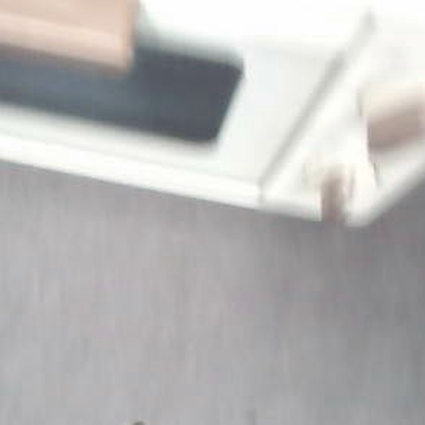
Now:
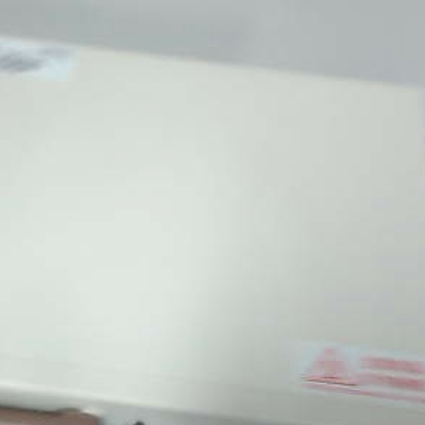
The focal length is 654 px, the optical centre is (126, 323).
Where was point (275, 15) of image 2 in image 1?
out of view
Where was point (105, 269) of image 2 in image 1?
out of view
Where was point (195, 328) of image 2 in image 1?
out of view
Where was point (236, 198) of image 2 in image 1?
out of view
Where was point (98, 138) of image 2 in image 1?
out of view
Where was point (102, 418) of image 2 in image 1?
out of view
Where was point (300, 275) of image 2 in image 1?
out of view
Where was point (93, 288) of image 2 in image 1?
out of view
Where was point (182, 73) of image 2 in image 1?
out of view
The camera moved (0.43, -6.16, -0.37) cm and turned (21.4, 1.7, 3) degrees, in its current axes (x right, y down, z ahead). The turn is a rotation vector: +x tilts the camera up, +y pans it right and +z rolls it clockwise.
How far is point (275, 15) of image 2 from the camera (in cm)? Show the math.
In image 1: out of view, so can't triangulate
Depth ≈ 54.5 cm
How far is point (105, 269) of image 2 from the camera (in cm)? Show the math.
In image 1: out of view, so can't triangulate
Depth ≈ 27.8 cm
